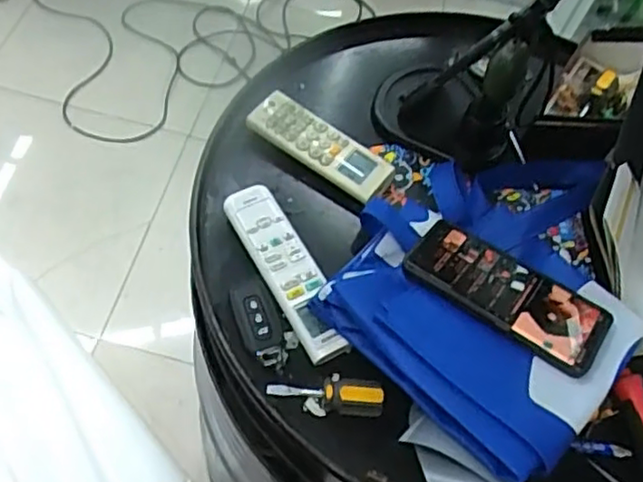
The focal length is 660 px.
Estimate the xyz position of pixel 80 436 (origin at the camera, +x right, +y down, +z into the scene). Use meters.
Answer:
(-0.555, 0.449, 1.511)

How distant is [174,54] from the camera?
6.352 ft

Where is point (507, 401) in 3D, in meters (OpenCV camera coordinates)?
(0.136, 0.118, 0.492)

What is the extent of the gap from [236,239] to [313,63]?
0.785 ft

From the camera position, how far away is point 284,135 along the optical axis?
64.8 cm

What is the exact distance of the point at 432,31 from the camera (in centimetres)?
78.3

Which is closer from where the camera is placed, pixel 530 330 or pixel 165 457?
pixel 530 330

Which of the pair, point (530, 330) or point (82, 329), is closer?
point (530, 330)

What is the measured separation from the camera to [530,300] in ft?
1.817

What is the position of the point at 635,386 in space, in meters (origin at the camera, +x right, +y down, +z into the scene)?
(0.260, 0.120, 0.560)

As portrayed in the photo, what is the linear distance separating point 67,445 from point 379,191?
119.6 cm

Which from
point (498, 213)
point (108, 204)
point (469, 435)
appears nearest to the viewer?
point (469, 435)

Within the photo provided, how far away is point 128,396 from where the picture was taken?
149.6 cm

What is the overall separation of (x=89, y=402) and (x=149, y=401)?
146mm

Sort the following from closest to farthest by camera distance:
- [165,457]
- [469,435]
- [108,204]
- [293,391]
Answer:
[469,435] → [293,391] → [165,457] → [108,204]

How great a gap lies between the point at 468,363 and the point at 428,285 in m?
0.081

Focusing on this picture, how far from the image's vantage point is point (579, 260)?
61.8 cm

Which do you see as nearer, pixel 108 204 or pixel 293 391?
pixel 293 391

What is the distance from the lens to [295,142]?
641 millimetres

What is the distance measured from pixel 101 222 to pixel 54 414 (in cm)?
47.3

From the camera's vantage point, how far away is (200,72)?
198.6 cm

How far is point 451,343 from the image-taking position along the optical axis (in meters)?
0.526

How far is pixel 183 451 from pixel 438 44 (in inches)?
41.69
